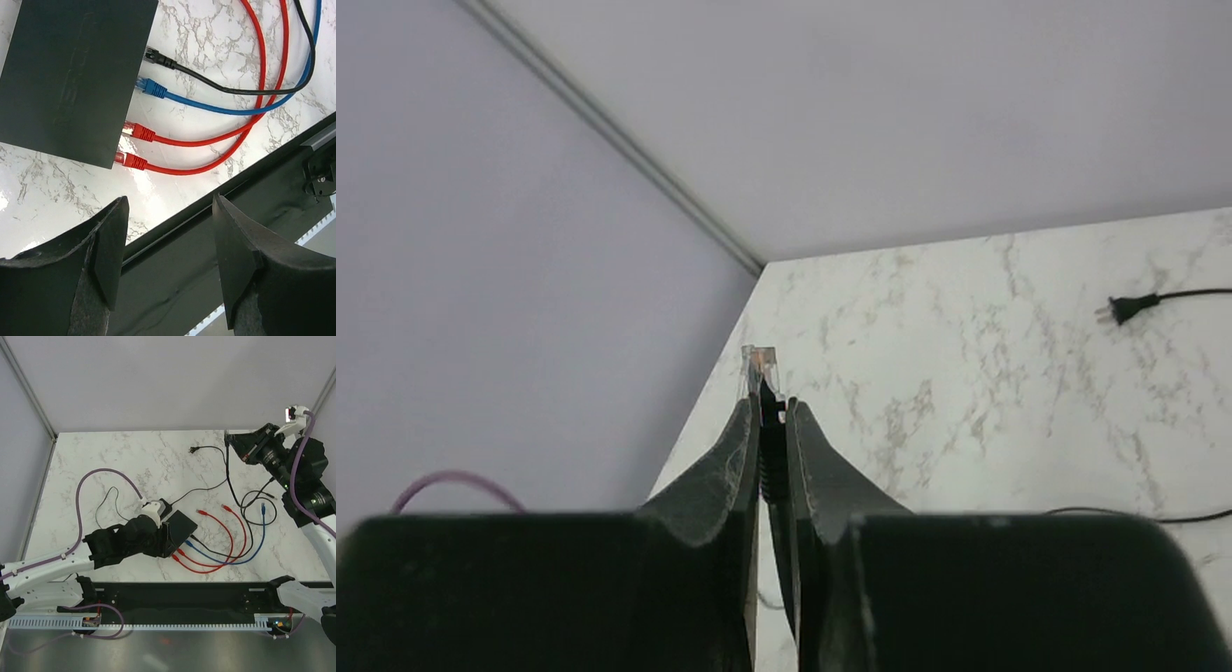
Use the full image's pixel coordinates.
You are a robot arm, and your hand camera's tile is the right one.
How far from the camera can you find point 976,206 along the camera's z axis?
0.70m

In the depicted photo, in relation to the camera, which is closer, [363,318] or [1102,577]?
[1102,577]

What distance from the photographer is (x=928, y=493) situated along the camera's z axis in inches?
22.82

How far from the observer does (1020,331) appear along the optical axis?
61.5 cm

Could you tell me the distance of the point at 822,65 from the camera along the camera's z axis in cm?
61.2

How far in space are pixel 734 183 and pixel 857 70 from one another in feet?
1.08

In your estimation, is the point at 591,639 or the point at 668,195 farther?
the point at 668,195

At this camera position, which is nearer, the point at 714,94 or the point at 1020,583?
the point at 1020,583

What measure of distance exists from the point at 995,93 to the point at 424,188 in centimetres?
70.9

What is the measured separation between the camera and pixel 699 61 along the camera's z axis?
0.68 meters

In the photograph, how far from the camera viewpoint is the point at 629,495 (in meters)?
0.93

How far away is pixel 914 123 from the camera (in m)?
0.63

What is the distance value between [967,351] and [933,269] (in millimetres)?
159

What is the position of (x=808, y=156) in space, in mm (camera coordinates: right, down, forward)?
(37, -250, 756)

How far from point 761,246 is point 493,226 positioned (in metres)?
0.45

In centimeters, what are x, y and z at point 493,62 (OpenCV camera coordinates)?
(-40.5, -38.7, 76.3)

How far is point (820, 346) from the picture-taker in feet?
2.69

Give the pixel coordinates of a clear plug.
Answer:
(759, 361)
